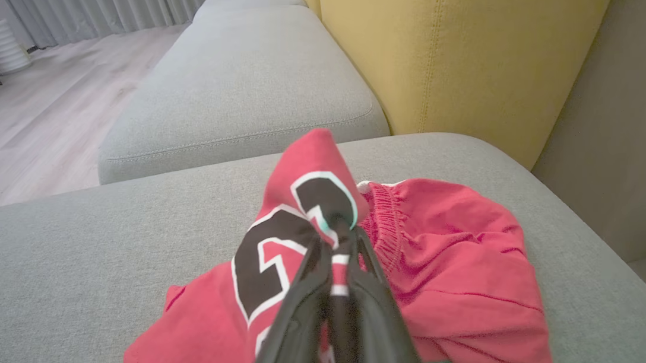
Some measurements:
What's the depth to the wall at x=638, y=123 (inches)? Format: JSON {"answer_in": 16.4}
Next: the surface at x=486, y=250 or the garment at x=318, y=176, which is closer to the camera? Format: JSON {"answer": "garment at x=318, y=176"}
Does the surface at x=146, y=179 lie farther from the camera than the surface at x=303, y=61? Format: JSON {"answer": false}
The surface at x=198, y=26 farther than the surface at x=408, y=156 by (inches)? Format: JSON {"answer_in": 30.0}
What's the depth to the surface at x=75, y=82 (inches)? Format: JSON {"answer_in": 80.0}
Tell me the distance from the camera to the surface at x=159, y=343. Report lengths in inches. Format: JSON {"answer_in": 6.0}
how far is the wall at x=638, y=123 from the garment at x=318, y=176 in real life
Report lengths in inches. Format: JSON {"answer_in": 23.2}
